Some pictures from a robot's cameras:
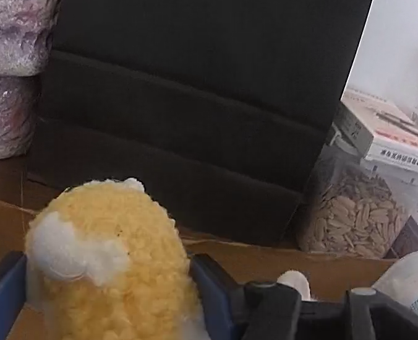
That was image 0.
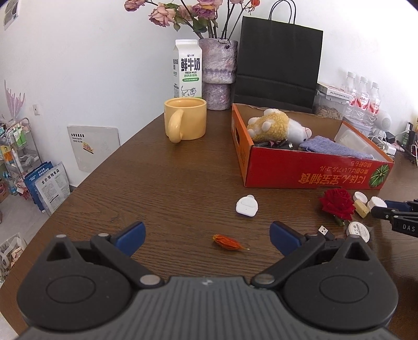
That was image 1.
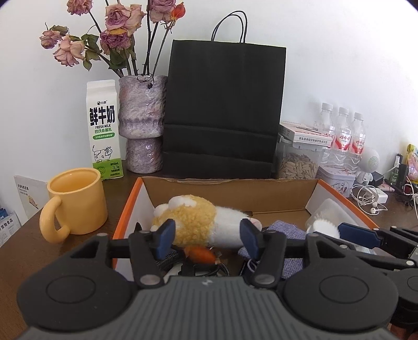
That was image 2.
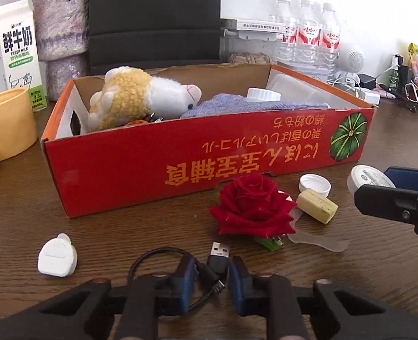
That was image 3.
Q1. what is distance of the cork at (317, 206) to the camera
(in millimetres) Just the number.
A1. 205

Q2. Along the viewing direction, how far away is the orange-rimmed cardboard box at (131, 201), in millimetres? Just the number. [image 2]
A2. 223

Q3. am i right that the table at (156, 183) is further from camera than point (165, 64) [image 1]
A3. no

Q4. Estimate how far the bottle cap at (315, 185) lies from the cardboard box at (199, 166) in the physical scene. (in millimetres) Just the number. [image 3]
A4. 106

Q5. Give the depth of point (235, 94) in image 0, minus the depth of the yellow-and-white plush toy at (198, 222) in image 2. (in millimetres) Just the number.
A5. 199

